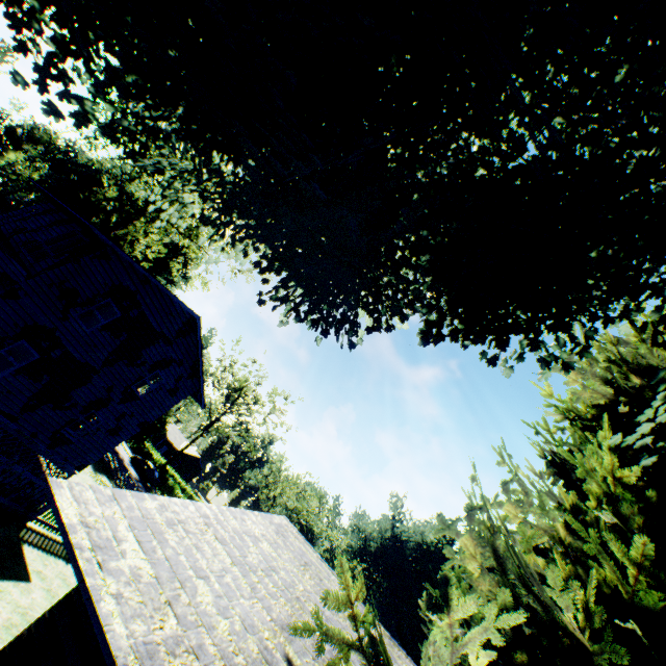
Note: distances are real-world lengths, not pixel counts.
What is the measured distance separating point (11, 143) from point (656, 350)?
119 m

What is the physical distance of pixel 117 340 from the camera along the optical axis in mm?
16391

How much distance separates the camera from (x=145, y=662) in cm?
302

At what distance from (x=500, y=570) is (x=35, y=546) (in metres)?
15.9

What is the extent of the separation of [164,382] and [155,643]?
59.2 feet

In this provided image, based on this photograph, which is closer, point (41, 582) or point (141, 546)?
point (141, 546)

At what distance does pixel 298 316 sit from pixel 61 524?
509 cm

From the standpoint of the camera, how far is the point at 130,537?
429cm

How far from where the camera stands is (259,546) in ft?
22.1

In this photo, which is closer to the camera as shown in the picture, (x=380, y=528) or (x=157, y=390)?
(x=157, y=390)

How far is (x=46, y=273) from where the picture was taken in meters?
13.3

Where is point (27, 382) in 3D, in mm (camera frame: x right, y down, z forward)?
(-13206, 2137, 14398)

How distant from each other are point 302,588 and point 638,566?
5.42 metres

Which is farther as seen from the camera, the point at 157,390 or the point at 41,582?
the point at 157,390

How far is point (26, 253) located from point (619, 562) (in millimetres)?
21403

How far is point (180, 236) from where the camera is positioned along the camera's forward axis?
128ft

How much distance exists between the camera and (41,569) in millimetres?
11742

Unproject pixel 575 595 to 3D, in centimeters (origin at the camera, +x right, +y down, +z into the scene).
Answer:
(335, 363, 460)

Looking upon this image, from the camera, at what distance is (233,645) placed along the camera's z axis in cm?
395

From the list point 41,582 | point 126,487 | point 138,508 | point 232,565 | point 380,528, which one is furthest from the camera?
point 380,528

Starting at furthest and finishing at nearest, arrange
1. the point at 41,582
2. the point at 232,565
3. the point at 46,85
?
the point at 46,85, the point at 41,582, the point at 232,565

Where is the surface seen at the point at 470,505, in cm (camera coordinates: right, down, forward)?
(278, 348, 672)

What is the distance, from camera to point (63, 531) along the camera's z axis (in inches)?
149
